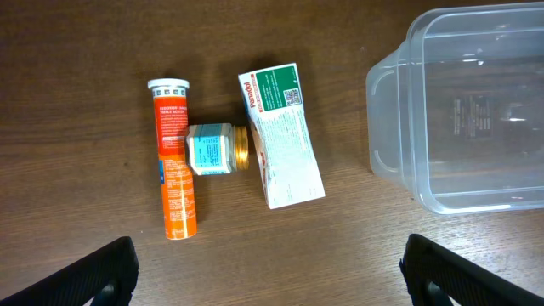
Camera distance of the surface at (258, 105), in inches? 9.2 in
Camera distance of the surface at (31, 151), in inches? 9.9 in
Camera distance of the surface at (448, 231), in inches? 11.3 in
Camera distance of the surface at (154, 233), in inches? 10.4 in
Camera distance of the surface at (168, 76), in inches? 10.1 in
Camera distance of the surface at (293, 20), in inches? 10.4 in
